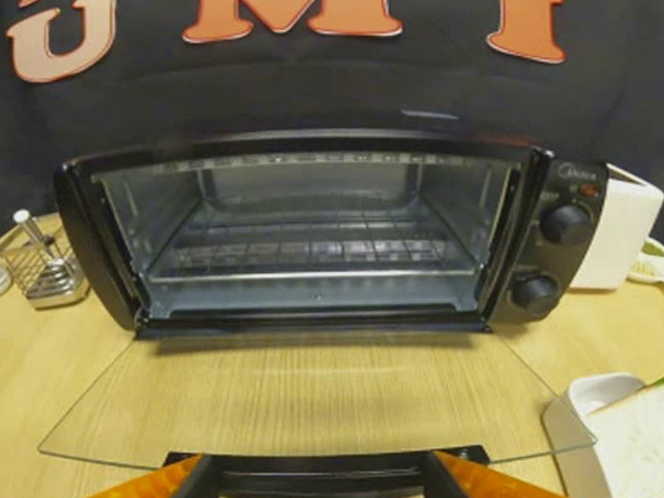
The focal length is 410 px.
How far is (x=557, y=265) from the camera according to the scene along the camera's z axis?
274 mm

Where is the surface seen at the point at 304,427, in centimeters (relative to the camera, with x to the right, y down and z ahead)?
(-1.8, 13.6, 24.6)

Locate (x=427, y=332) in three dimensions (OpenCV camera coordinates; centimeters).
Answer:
(7.5, 7.3, 30.5)

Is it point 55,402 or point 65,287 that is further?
point 65,287

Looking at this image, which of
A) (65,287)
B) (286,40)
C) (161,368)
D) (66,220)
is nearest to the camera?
(66,220)

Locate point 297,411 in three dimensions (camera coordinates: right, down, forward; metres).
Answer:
(-0.024, 0.128, 0.259)

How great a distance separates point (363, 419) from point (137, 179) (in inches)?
10.53

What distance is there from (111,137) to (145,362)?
20.83 inches

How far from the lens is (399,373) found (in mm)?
291

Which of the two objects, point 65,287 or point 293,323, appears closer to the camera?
point 293,323

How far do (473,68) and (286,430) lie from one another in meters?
0.624

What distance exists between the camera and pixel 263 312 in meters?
0.315

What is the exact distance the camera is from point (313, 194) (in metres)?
0.483

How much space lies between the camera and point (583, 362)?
29.1cm

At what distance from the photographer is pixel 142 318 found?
12.00 inches

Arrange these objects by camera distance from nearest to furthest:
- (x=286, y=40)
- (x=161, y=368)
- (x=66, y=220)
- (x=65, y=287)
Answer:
(x=66, y=220)
(x=161, y=368)
(x=65, y=287)
(x=286, y=40)

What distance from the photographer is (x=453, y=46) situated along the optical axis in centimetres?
54.0

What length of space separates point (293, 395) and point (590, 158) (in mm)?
287

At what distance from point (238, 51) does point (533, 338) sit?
59.0 cm

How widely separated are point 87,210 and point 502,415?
0.334 m

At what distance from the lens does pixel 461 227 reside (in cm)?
34.0

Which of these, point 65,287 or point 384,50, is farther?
point 384,50

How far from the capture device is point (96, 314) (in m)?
0.377
